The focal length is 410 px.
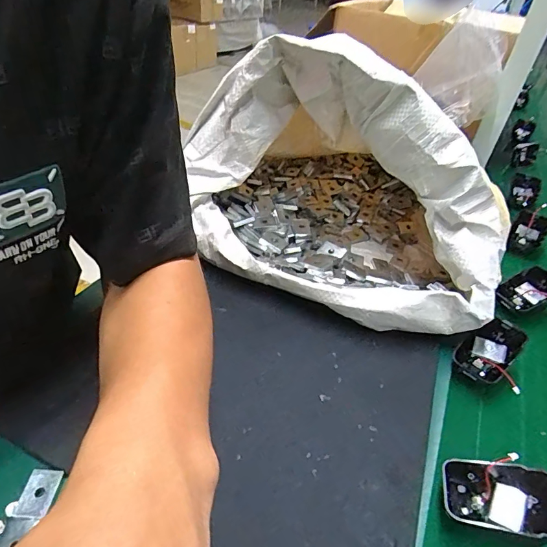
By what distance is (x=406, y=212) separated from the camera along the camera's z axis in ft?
1.89

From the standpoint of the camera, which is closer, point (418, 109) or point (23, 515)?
point (23, 515)

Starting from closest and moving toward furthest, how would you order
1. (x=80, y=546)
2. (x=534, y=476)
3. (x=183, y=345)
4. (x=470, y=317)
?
(x=80, y=546) < (x=183, y=345) < (x=534, y=476) < (x=470, y=317)

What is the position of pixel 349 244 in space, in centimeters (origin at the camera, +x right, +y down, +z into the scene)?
(9.2, -3.6, 49.6)

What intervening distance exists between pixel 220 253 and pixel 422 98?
24.3 centimetres

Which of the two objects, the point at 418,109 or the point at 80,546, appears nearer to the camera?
the point at 80,546

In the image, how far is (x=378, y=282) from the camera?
0.44 meters

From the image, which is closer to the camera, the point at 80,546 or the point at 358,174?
the point at 80,546

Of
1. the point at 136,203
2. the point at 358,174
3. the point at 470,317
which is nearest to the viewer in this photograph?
the point at 136,203

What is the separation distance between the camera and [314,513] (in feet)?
0.86

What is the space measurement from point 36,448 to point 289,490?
0.17 m

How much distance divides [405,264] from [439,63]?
0.40 m

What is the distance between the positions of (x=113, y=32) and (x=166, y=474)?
201mm

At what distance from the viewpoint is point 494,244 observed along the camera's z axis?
38.2cm

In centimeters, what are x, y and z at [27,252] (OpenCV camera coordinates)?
(-13.3, -1.1, 22.1)

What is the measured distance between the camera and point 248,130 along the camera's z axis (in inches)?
17.12

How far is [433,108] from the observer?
0.38m

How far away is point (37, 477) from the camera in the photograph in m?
0.26

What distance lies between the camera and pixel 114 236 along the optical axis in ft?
0.86

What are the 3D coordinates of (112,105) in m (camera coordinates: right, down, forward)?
(-0.085, -0.088, 0.215)

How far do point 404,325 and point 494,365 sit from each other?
0.292ft

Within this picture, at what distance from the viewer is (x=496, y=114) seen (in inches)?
29.15

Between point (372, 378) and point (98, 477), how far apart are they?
0.26 metres
